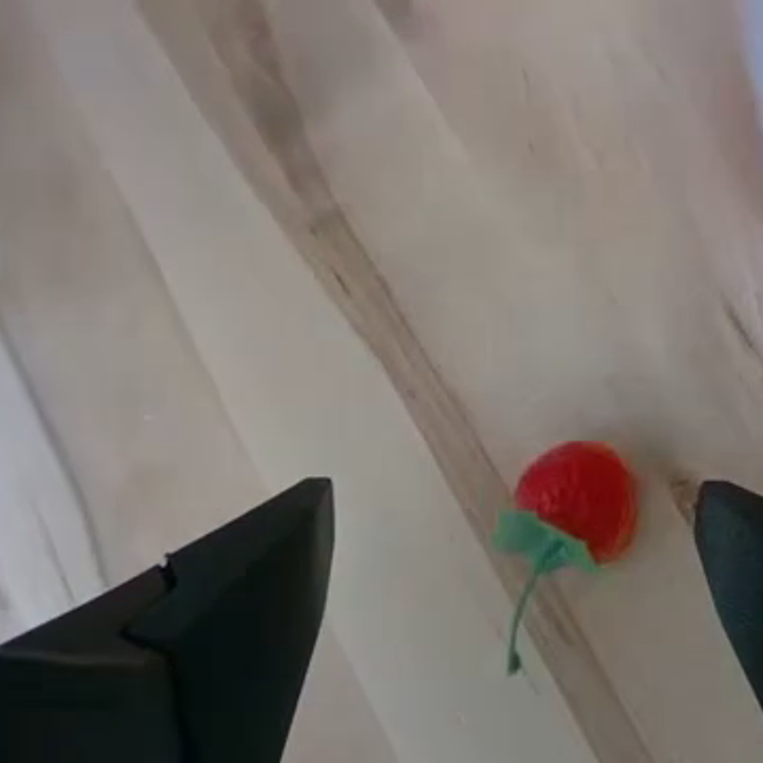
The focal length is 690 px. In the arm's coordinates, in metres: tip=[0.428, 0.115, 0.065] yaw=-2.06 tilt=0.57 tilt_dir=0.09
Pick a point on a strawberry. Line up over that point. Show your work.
Strawberry: at (569, 528)
Spot straight below the gripper: (561, 498)
Error right in the picture: about 0.002 m
Error up in the picture: about -0.007 m
Picture right, in the arm's axes = (cos(yaw), sin(yaw)) = (cos(-2.06), sin(-2.06)) = (-0.470, -0.883)
Picture up, in the arm's axes = (-sin(yaw), cos(yaw)) = (0.883, -0.470)
Move = error right * picture right + error up * picture up = 0.002 * (-0.470, -0.883) + (-0.007) * (0.883, -0.470) = (-0.007, 0.002) m
Target = tip + move = (0.428, 0.115) + (-0.007, 0.002) = (0.421, 0.117) m
Length of the move = sqrt((-0.007)^2 + 0.002^2) = 0.007 m
Lined up already (within 0.02 m)? 0.007 < 0.02, so yes
